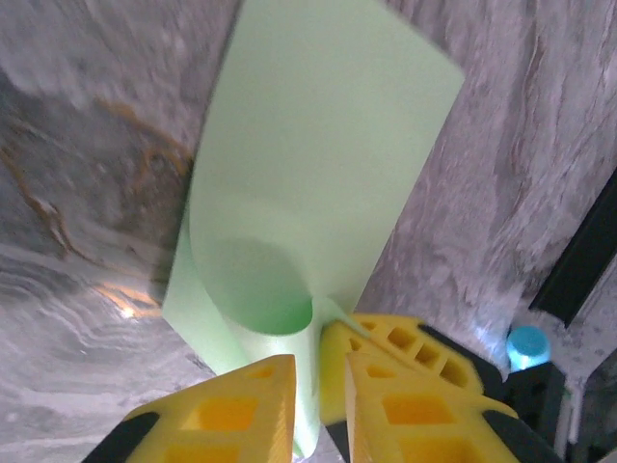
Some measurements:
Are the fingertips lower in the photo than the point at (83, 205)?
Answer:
Yes.
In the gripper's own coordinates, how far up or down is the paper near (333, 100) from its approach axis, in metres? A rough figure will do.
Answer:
The up/down move of the end effector in its own frame that lines it up with the paper near (333, 100) is 0.06 m up.
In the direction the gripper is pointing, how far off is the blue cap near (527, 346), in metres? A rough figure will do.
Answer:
That'd be 0.25 m.
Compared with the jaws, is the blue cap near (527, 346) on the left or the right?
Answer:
For the blue cap near (527, 346), it's right.
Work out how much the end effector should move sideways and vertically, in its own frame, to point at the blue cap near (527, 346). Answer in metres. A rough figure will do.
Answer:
Move the gripper 0.23 m to the right and 0.22 m down.
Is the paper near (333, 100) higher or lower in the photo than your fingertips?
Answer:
The paper near (333, 100) is higher in the photo.
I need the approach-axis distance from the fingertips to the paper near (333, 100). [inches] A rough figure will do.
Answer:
2 in from the fingertips.
